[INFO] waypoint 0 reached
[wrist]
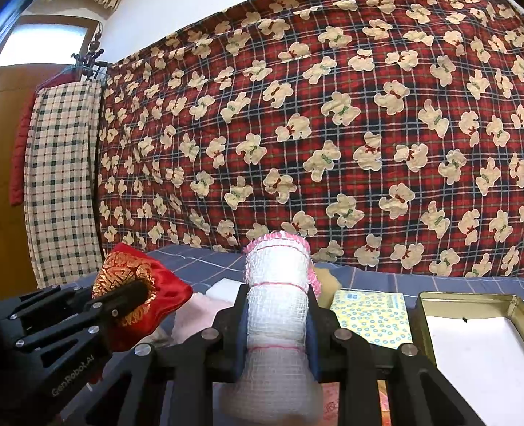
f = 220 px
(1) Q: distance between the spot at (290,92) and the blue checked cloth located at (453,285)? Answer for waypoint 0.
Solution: About 20.8 inches
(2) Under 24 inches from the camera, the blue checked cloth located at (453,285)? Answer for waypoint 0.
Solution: Yes
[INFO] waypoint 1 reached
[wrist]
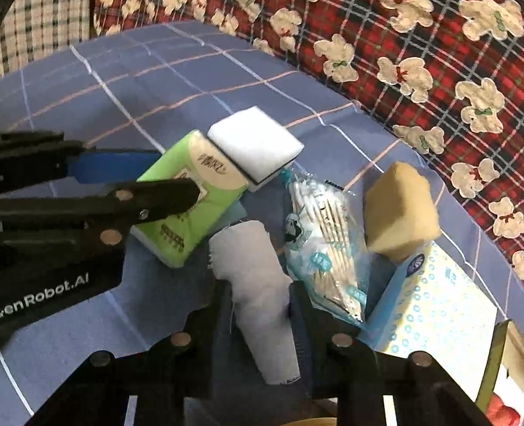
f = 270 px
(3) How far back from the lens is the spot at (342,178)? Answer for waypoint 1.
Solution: About 9.8 inches
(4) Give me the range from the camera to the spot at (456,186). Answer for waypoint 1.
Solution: About 12.1 inches
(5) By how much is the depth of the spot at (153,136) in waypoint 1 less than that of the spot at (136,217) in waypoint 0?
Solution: 21.4 inches
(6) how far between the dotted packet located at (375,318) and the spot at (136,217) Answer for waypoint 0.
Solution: About 32.7 inches
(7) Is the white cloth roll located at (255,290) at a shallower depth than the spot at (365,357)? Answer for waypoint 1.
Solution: No
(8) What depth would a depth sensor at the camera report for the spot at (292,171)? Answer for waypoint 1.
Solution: About 8.5 inches
